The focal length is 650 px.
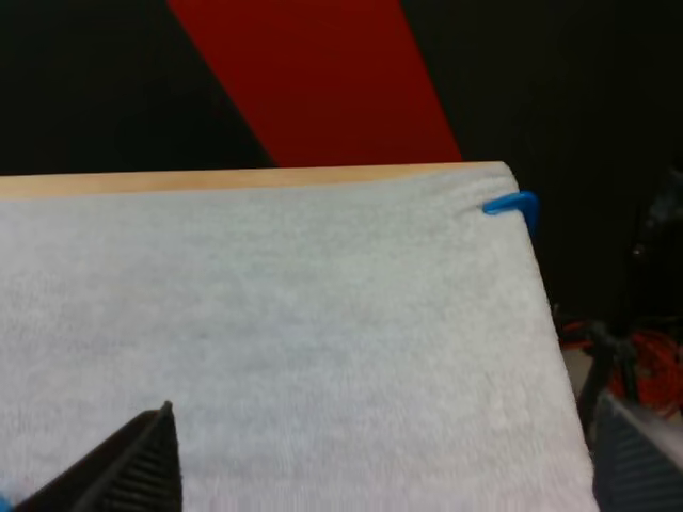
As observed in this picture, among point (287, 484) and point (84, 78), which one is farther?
point (84, 78)

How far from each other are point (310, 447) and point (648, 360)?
107.8 cm

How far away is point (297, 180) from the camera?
69.0cm

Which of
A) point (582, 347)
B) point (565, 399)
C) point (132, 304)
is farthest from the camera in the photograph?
point (582, 347)

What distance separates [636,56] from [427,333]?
59.3cm

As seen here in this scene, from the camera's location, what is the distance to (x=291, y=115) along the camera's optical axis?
0.998 m

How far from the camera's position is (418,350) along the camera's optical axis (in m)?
0.531

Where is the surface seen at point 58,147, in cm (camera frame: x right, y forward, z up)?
(-46.2, 104.0, 18.8)

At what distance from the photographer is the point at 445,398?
499mm

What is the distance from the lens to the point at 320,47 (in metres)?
0.912

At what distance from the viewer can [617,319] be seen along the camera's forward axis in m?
1.019

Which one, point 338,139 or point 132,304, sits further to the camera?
point 338,139

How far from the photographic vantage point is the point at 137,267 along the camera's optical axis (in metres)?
0.609

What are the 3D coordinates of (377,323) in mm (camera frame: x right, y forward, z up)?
(24, 552, -49)

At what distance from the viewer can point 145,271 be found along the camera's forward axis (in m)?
0.604

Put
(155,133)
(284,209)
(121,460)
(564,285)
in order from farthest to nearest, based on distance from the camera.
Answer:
(564,285), (155,133), (284,209), (121,460)

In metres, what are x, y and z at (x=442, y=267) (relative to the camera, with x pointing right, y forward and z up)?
(0.085, 0.594, -0.001)

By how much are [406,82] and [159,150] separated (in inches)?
16.08

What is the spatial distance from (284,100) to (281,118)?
0.107ft

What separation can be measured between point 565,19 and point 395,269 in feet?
1.614

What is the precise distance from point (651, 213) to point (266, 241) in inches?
19.88

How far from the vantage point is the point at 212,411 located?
1.638 feet

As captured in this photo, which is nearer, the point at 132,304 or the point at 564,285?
the point at 132,304
